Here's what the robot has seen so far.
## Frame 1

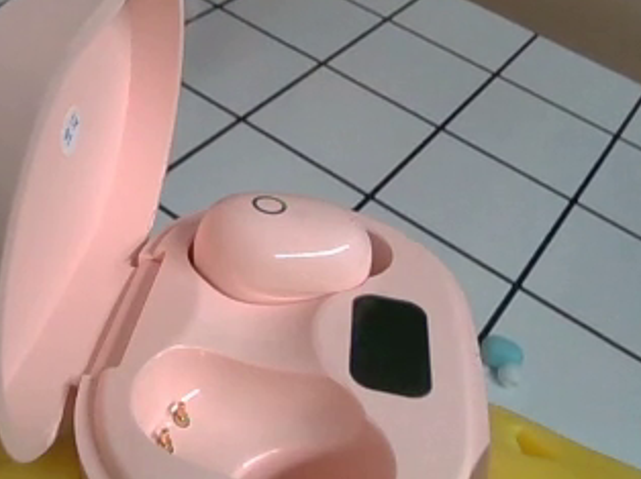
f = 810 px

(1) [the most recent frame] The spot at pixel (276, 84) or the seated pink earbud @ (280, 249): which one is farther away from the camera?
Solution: spot at pixel (276, 84)
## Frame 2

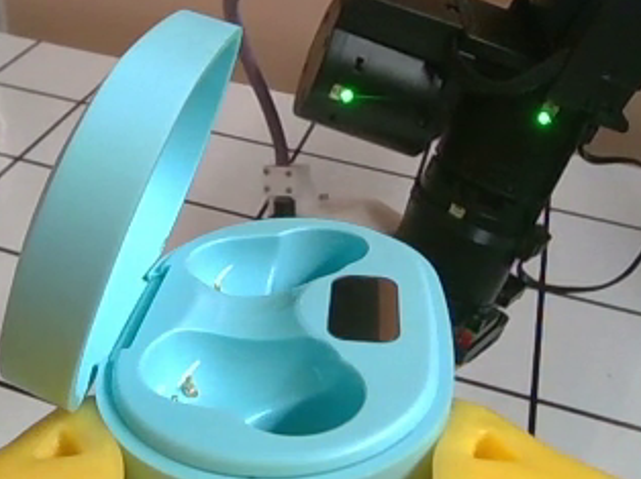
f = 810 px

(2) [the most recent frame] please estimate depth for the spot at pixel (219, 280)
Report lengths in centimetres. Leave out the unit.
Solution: 11.2
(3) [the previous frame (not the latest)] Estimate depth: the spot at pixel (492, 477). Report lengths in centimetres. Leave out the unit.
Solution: 7.5
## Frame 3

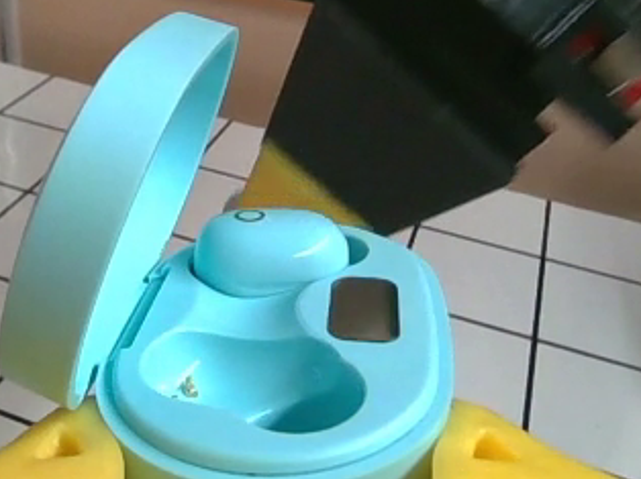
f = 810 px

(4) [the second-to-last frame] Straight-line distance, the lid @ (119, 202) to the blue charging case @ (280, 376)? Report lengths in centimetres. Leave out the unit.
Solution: 2.7
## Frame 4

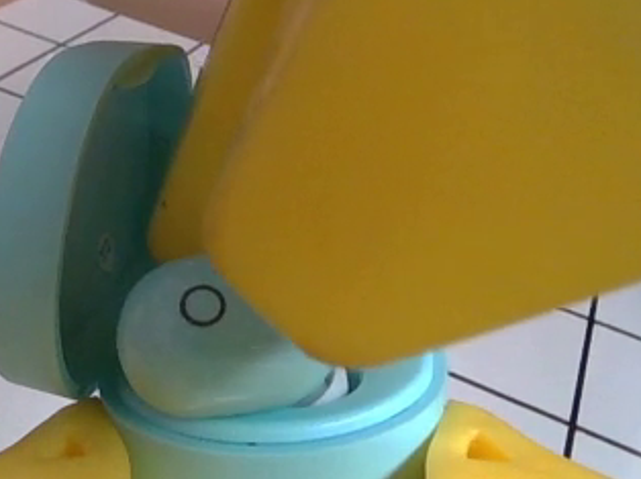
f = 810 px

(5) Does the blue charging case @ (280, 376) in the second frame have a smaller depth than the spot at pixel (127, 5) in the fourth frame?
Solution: yep
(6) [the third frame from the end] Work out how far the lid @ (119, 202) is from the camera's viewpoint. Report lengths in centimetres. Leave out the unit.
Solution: 7.9
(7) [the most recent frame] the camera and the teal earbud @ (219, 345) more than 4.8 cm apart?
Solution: yep
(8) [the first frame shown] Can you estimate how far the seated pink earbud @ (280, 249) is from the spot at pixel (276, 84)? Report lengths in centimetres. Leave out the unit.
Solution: 48.4
